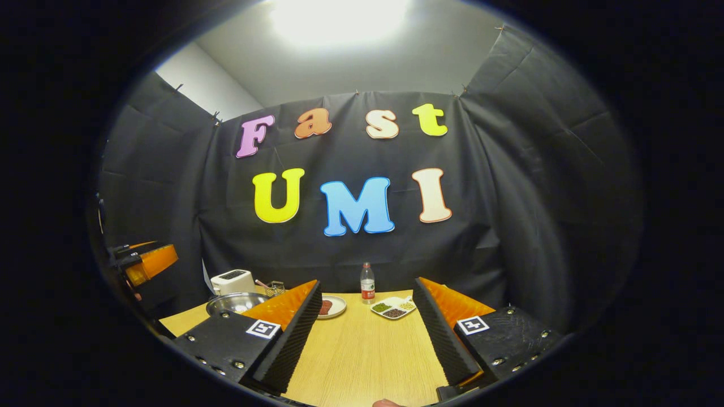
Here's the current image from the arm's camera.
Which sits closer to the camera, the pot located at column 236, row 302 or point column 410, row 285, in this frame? The pot located at column 236, row 302
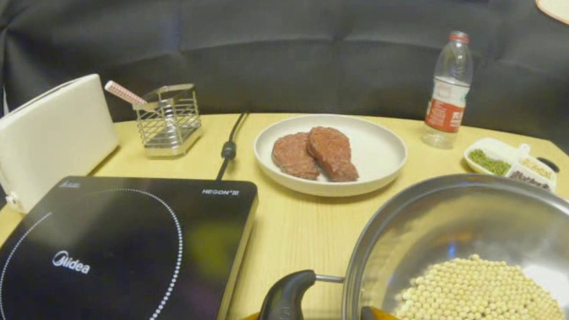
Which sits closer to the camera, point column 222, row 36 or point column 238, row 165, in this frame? Point column 238, row 165
